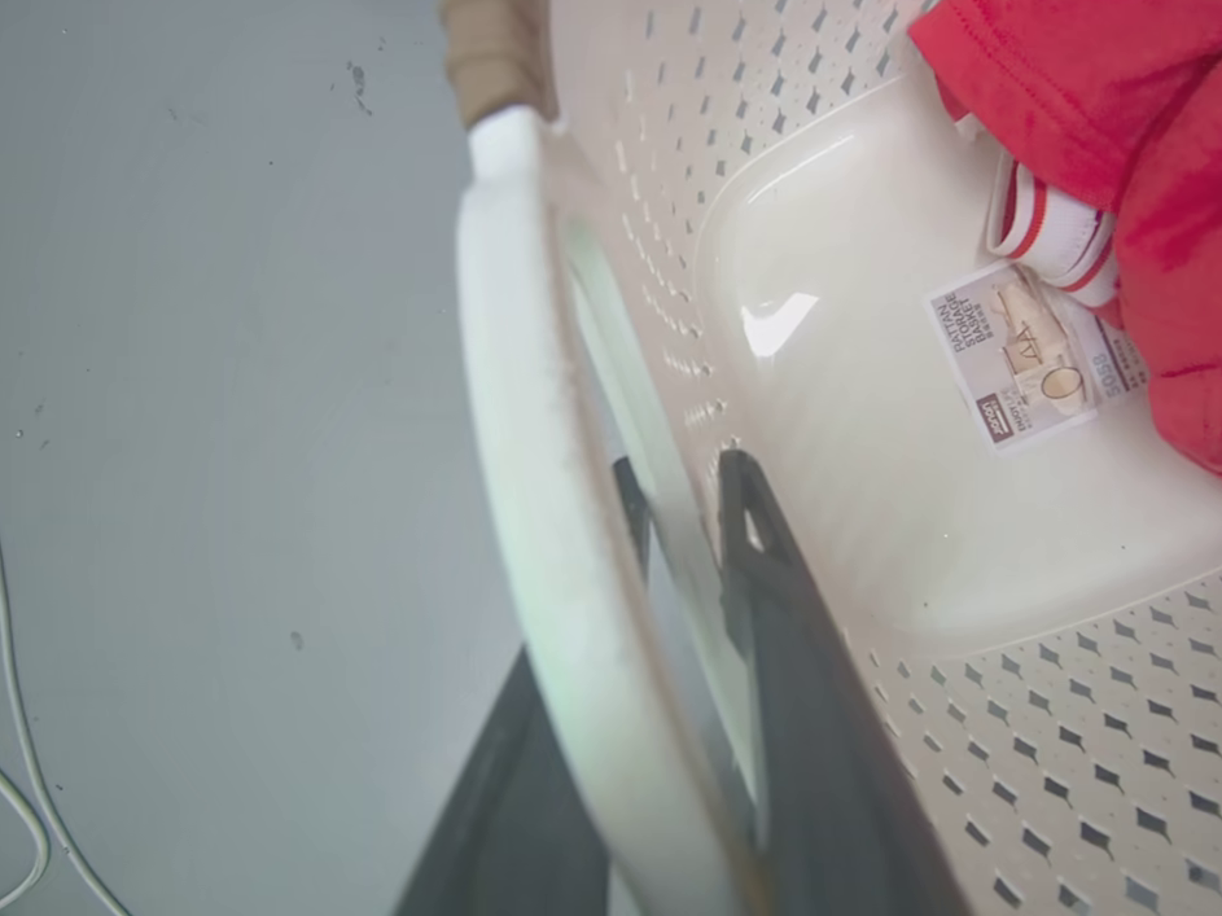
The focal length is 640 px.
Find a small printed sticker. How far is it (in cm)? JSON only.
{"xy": [1042, 360], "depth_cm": 26.4}
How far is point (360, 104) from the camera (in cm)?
39.0
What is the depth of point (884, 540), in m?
0.275
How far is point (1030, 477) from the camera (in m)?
0.267
